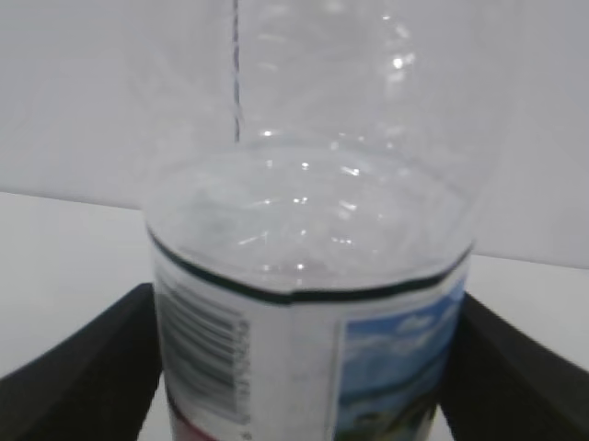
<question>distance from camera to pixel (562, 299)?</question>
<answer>10.2 inches</answer>
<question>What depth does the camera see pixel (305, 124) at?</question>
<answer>12.4 inches</answer>
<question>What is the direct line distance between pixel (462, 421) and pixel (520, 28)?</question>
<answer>9.4 inches</answer>
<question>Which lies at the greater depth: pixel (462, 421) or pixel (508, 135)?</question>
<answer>pixel (508, 135)</answer>
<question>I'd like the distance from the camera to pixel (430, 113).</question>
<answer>11.5 inches</answer>
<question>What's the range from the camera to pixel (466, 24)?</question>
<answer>10.3 inches</answer>
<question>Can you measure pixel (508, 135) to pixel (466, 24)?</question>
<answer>2.9 inches</answer>
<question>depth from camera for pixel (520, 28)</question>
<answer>10.2 inches</answer>
